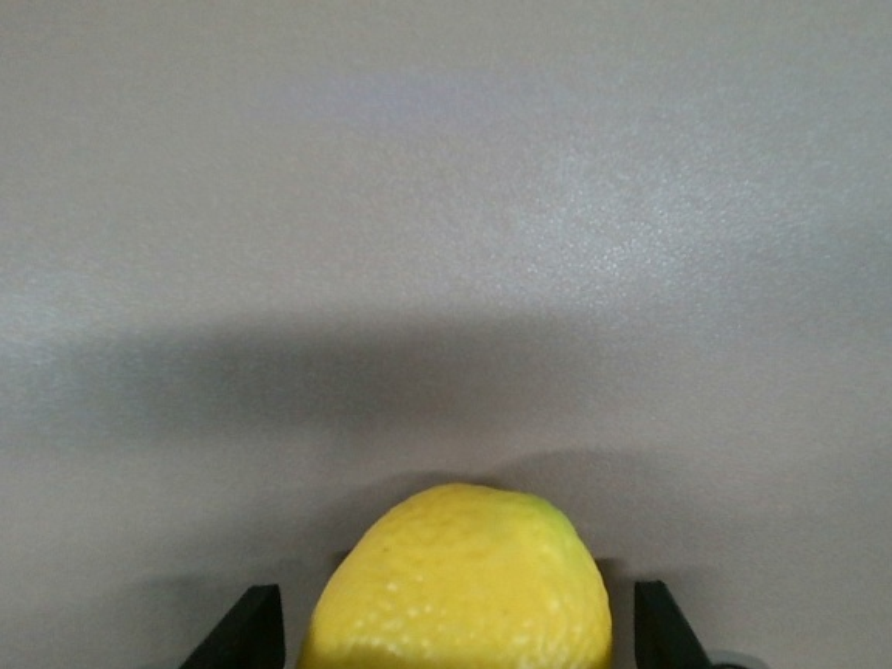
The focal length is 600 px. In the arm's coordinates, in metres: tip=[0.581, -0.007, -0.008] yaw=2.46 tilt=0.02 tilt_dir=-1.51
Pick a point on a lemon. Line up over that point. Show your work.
Lemon: at (451, 620)
Spot straight below the gripper: (459, 592)
Error right in the picture ≈ 0.001 m
Error up in the picture ≈ 0.020 m (measured in the arm's xy plane; from this camera angle, the point appears below the landing spot)
Picture right, in the arm's axes = (cos(yaw), sin(yaw)) = (cos(2.46), sin(2.46)) = (-0.777, 0.630)
Picture up, in the arm's axes = (-sin(yaw), cos(yaw)) = (-0.630, -0.777)
Move = error right · picture right + error up · picture up = 0.001 · (-0.777, 0.630) + 0.020 · (-0.630, -0.777) = (-0.013, -0.015) m
New position = tip + move = (0.581, -0.007) + (-0.013, -0.015) = (0.568, -0.022) m
Distance to move = √((-0.013)² + (-0.015)²) = 0.01985 m
Lined up to begin with (within 0.02 m)? 0.01985 < 0.02, so yes
